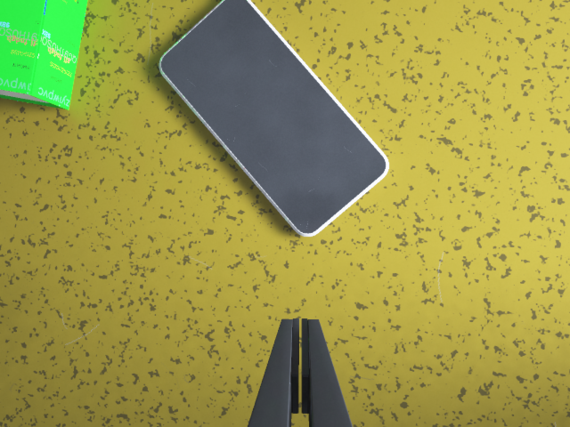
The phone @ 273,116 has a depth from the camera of 9in.
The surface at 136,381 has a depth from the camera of 10in.
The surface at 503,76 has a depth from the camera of 9in.
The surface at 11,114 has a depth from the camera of 10in.
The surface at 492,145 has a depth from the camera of 9in.
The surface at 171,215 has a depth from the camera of 10in.
